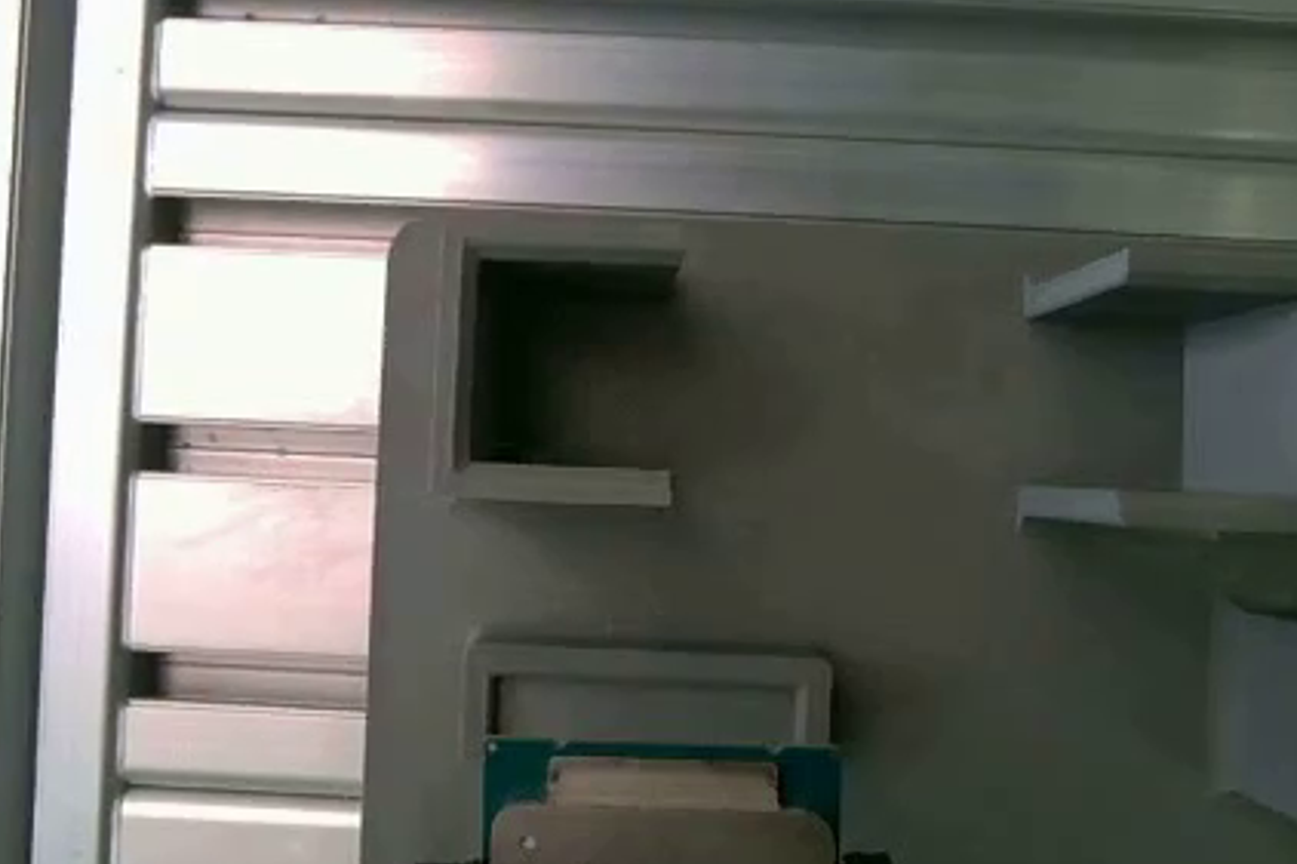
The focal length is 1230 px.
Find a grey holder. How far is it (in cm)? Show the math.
Position in the image: (1261, 327)
Endpoints: (1185, 529), (1194, 253)
Size in pixels = sqrt((1194 - 1185)**2 + (529 - 253)**2) = 276 px
Real size ~ 3.8 cm
Depth = focal length * real size / size in pixels = 1230 * 3.8 / 276 = 16.9 cm
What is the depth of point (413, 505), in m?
0.205
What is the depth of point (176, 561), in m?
0.213
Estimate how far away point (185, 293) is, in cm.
21.4
